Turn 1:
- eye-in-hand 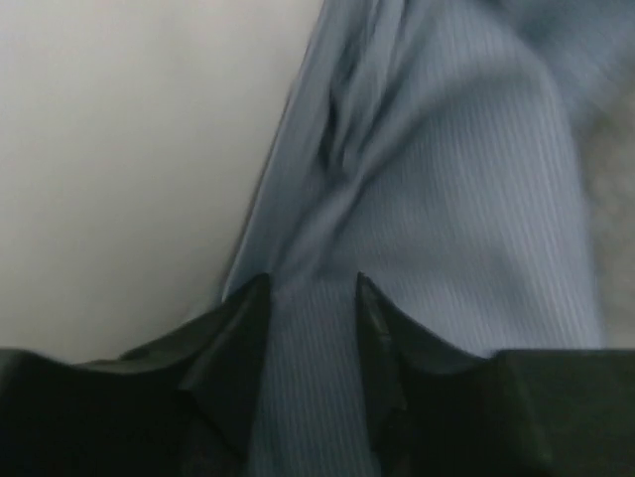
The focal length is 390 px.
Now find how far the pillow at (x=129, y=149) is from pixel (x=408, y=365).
3.9 inches
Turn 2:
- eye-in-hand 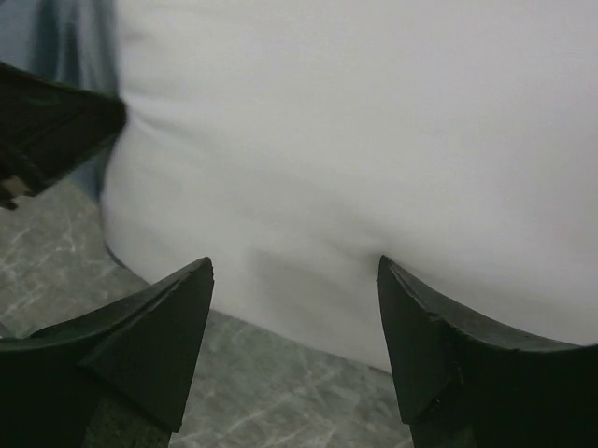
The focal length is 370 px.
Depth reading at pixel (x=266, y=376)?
13.1 inches
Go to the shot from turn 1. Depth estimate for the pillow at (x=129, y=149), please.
4.5 inches
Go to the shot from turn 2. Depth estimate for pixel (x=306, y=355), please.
12.8 inches
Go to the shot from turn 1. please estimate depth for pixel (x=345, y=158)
5.4 inches
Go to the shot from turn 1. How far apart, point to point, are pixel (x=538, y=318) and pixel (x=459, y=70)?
3.3 inches
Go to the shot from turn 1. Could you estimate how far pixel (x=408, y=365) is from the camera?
2.7 inches
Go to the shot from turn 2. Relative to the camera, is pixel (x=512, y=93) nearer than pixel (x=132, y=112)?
yep
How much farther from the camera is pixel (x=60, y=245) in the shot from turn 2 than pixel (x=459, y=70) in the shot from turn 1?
10.5 inches
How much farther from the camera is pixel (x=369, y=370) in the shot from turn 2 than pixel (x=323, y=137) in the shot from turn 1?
7.0 inches
